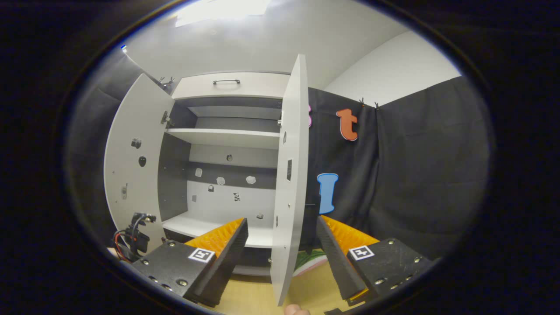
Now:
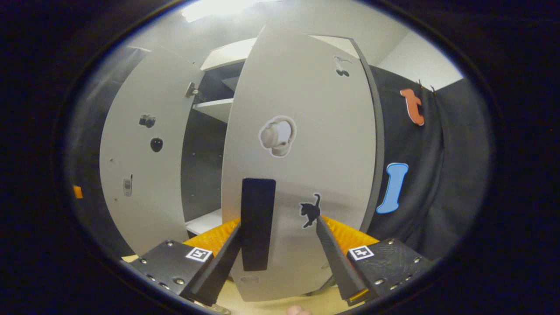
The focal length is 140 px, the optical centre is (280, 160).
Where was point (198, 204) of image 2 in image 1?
[169, 208]
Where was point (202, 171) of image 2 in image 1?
[171, 181]
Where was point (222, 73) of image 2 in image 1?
[189, 101]
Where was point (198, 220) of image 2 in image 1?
[170, 220]
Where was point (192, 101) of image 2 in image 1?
[165, 126]
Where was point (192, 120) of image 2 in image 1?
[164, 142]
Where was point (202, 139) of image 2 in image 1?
[171, 156]
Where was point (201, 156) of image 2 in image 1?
[169, 170]
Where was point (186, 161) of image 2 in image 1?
[160, 174]
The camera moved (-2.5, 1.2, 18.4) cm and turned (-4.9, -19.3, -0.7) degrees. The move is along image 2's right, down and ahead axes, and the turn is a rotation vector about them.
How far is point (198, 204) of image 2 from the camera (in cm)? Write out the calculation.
Match in image 1: (169, 208)
Lens distortion: too large to triangulate
Depth ~ 44.1 cm
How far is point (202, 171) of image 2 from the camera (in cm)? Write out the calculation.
Match in image 1: (171, 181)
Lens distortion: too large to triangulate
Depth ~ 46.1 cm
